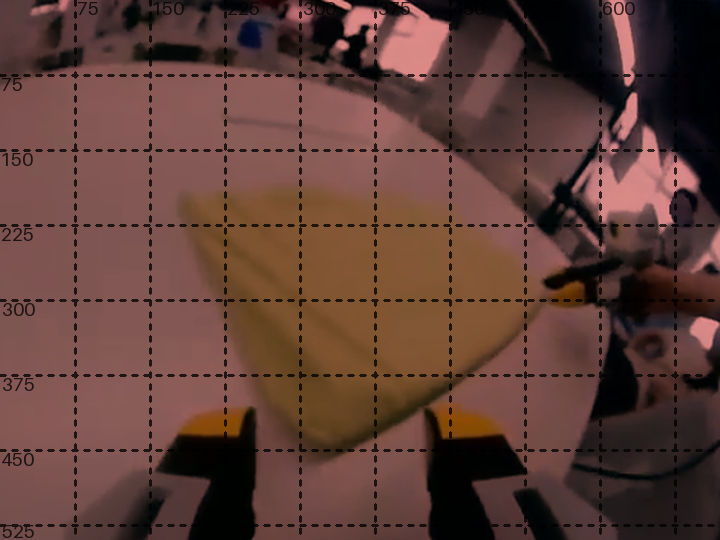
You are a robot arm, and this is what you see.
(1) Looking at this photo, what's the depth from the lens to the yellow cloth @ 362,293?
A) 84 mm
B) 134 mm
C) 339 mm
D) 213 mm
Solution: D) 213 mm
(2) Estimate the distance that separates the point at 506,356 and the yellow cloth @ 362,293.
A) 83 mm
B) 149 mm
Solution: B) 149 mm
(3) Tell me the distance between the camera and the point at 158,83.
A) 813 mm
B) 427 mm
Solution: B) 427 mm
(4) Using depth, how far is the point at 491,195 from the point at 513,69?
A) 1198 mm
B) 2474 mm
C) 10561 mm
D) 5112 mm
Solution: D) 5112 mm
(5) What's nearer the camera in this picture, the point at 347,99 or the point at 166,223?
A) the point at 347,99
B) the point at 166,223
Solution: B) the point at 166,223
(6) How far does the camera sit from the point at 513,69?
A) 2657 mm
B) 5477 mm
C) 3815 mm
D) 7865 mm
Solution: C) 3815 mm
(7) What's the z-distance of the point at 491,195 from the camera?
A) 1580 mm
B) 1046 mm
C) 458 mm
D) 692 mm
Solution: D) 692 mm
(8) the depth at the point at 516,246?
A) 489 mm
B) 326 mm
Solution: A) 489 mm
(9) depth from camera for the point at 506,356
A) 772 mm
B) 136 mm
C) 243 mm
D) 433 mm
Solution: C) 243 mm
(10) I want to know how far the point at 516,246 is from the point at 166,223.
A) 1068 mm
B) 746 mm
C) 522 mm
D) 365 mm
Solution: C) 522 mm
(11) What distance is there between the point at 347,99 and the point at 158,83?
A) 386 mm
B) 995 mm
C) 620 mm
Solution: C) 620 mm
